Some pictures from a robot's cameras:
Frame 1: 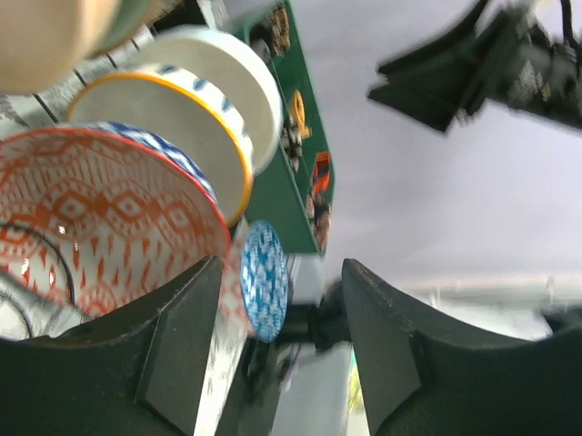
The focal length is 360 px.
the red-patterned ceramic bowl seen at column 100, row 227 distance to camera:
0.204 m
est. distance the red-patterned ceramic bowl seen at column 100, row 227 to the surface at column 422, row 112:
0.275 m
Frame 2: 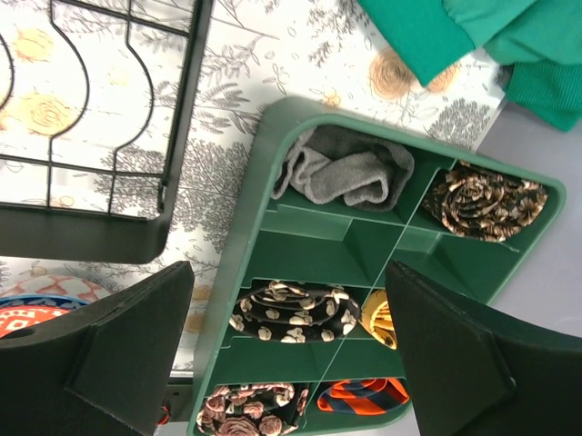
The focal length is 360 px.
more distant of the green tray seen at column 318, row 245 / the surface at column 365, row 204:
the green tray seen at column 318, row 245
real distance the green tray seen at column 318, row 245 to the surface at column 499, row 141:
0.204 m
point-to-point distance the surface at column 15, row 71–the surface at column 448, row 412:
0.268 m
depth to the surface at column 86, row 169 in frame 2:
0.245 m
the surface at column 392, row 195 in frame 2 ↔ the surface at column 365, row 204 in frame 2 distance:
0.026 m
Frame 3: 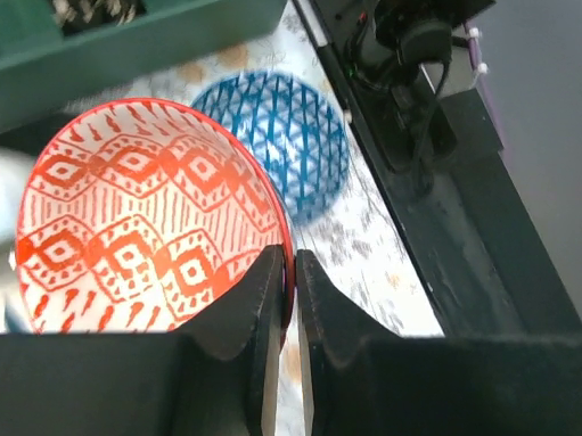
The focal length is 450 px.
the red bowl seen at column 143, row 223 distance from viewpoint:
0.174 m
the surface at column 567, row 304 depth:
0.389 m
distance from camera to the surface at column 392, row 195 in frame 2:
0.223 m
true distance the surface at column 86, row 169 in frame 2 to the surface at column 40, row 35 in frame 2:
0.083 m
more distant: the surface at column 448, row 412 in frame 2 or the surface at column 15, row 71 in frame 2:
the surface at column 15, row 71 in frame 2
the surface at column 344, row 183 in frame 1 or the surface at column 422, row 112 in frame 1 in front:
the surface at column 422, row 112 in frame 1
